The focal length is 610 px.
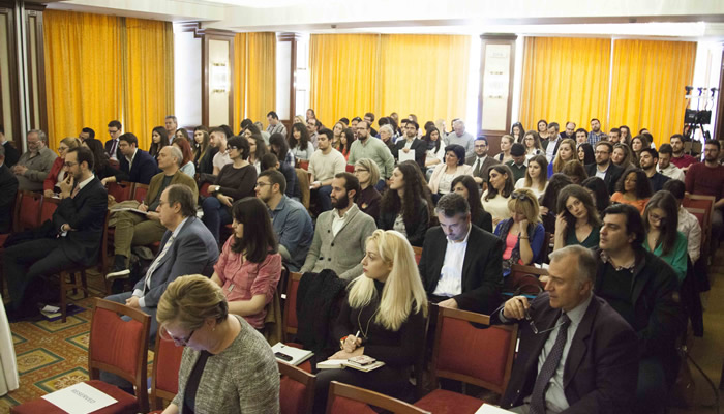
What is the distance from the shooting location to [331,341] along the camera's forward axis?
3404 mm

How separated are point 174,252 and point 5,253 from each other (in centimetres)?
210

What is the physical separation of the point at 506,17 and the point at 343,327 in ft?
22.4

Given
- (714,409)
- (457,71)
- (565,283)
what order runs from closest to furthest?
(565,283), (714,409), (457,71)

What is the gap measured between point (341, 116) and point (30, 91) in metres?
7.70

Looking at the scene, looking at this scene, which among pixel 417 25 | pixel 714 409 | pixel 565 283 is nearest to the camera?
pixel 565 283

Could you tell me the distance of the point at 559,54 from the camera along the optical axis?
14273 millimetres

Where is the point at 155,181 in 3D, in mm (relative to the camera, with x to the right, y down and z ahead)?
(-2034, -250, 6047)

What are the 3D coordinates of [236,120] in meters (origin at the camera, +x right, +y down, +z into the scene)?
(-2.79, -1.92, 13.63)

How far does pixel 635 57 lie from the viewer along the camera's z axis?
14.2 metres

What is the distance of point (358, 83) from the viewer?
597 inches

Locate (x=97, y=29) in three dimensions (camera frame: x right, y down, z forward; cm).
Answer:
(-474, -318, 1100)

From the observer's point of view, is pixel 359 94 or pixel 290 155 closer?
pixel 290 155

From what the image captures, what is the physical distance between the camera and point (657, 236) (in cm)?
411

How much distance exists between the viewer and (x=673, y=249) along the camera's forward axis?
13.1 ft

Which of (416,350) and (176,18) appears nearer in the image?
(416,350)

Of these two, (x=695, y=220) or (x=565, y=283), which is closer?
(x=565, y=283)

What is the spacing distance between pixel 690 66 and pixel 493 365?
44.7 ft

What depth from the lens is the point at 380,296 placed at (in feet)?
10.2

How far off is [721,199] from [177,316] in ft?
24.3

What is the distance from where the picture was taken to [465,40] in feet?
47.5

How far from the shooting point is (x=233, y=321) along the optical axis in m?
2.27

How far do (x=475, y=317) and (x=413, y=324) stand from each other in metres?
0.31
